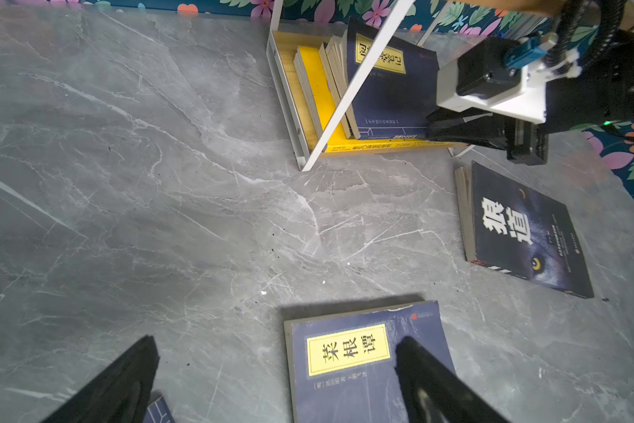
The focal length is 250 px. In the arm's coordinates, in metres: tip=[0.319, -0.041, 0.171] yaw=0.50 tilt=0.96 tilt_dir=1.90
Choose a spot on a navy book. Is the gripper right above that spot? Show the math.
Navy book: at (393, 103)
Going straight down, the gripper lands at: (242, 346)
Offset right in the image ≈ 0.158 m
Offset up in the image ≈ 0.241 m
Image right, in the arm's axes = (cos(yaw), sin(yaw)) = (cos(0.50), sin(0.50)) = (0.878, 0.479)
Image up, in the arm's axes = (-sin(yaw), cos(yaw)) = (-0.479, 0.878)
Move = offset right * image right + offset up * image up = 0.158 * (0.878, 0.479) + 0.241 * (-0.479, 0.878) = (0.023, 0.287) m
Target = tip + move = (0.319, -0.041) + (0.023, 0.287) = (0.342, 0.246) m
Length of the move = sqrt(0.023^2 + 0.287^2) = 0.288 m
Lined up (within 0.02 m)? 0.288 >= 0.02, so no
